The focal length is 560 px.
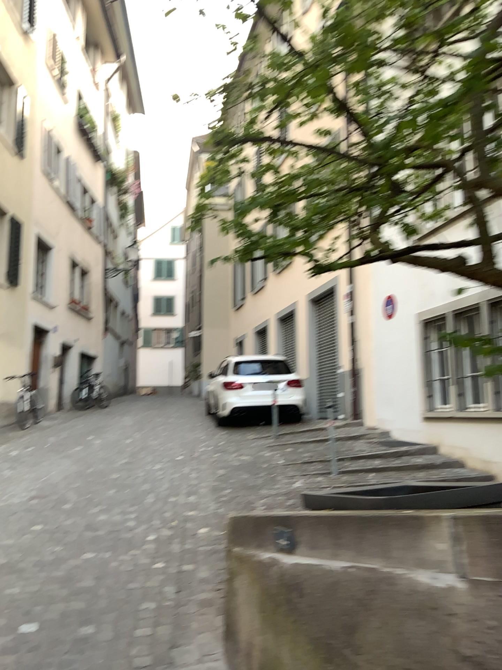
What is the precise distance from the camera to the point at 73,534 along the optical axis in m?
4.14

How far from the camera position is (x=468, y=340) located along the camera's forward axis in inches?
87.9

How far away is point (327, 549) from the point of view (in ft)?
6.10

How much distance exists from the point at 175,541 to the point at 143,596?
2.83ft

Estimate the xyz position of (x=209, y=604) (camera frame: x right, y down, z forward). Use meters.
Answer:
(-0.23, 1.45, 3.00)

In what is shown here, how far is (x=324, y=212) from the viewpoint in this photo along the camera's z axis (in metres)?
2.30

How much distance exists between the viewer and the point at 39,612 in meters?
2.96

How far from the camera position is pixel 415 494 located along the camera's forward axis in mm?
2277

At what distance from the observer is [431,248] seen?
248cm

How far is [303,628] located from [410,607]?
2.00ft

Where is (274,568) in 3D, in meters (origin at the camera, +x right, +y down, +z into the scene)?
(0.09, 0.90, 2.15)

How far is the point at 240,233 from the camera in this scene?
2539mm

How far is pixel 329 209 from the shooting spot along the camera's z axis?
2283mm

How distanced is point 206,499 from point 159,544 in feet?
3.52

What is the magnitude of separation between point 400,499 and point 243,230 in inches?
51.8

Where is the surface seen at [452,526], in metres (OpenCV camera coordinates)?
(0.49, 0.47, 1.38)
